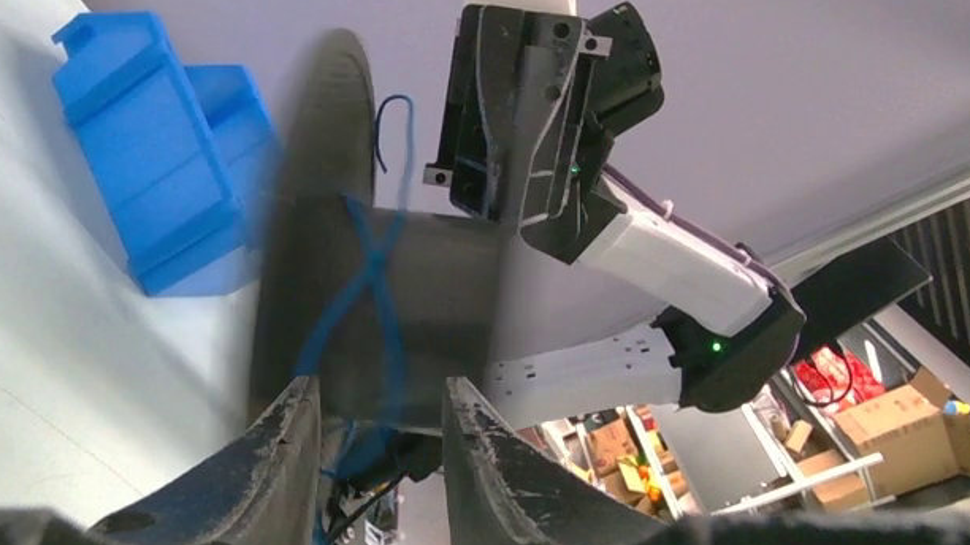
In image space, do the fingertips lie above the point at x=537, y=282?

No.

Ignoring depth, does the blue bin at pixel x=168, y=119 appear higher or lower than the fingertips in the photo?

In the photo, the blue bin at pixel x=168, y=119 appears higher than the fingertips.

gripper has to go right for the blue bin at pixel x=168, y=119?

No.

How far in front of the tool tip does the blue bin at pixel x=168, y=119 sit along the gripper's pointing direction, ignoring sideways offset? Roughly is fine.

14 in along the approach axis.

